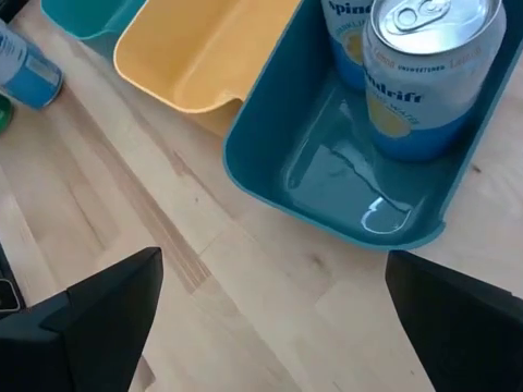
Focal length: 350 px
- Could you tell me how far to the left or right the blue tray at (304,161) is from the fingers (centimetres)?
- right 4.2 centimetres
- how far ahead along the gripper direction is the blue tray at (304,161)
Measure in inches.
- approximately 7.6 inches
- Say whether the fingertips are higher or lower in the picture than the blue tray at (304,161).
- lower
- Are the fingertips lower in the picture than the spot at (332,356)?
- no
